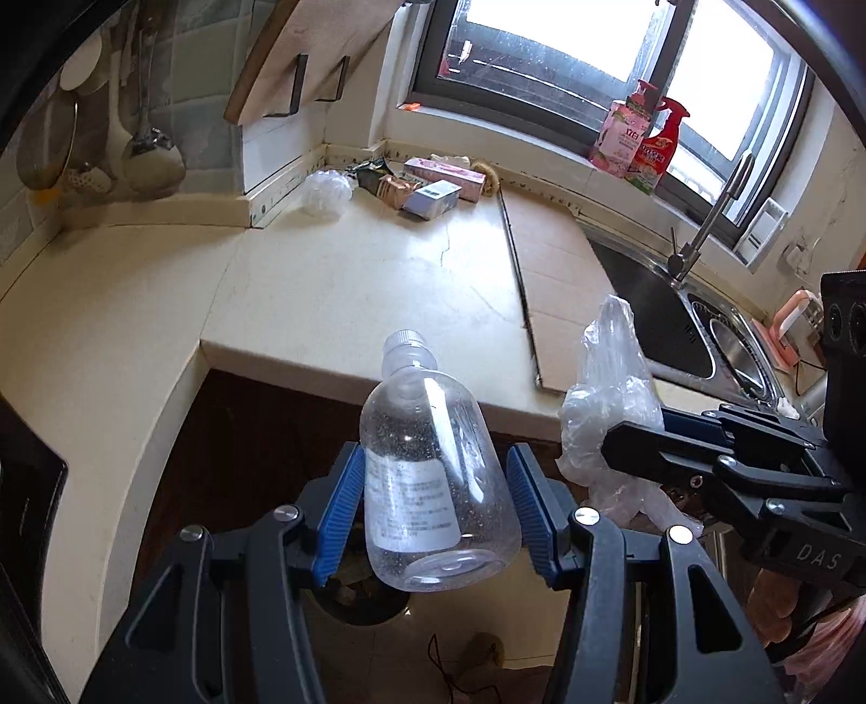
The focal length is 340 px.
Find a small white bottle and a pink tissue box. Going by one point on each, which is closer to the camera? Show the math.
Small white bottle: pixel (440, 516), depth ≈ 9.1 cm
Pink tissue box: pixel (470, 182), depth ≈ 46.4 cm
Compare the depths: 9.1 < 46.4
Answer: small white bottle
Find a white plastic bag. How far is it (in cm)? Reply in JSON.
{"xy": [326, 196], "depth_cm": 36.2}
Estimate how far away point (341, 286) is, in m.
0.30
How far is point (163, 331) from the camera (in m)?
0.23
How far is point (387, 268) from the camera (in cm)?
32.9
